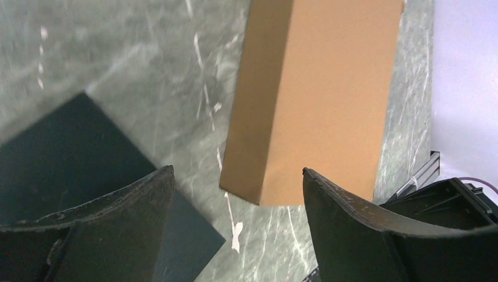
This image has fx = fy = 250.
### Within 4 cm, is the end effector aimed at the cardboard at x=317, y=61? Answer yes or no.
no

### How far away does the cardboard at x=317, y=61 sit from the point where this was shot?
22 cm

